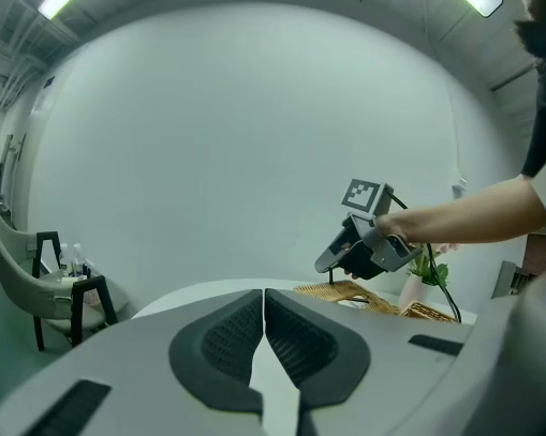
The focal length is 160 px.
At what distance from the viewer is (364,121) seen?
573 millimetres

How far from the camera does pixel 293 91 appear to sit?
562 millimetres

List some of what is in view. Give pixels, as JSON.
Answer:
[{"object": "box", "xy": [378, 300]}]

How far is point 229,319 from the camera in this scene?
0.072 metres

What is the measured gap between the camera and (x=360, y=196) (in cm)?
25.0

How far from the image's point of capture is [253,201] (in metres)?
0.577

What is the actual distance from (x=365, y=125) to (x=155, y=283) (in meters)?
1.129

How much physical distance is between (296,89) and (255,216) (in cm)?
55.5

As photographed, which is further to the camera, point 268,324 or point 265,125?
point 265,125

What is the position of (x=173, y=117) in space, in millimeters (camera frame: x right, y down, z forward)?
(-432, -441, 562)

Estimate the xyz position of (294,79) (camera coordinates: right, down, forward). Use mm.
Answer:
(99, -588, 560)

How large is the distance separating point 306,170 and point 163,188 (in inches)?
22.45

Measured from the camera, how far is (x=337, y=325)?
0.064m

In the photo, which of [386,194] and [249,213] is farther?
[249,213]

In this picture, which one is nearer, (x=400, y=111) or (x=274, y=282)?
(x=274, y=282)

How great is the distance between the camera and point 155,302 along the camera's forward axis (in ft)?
0.801

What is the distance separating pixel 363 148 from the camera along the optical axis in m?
0.577

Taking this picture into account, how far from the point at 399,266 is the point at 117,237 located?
1.003 meters
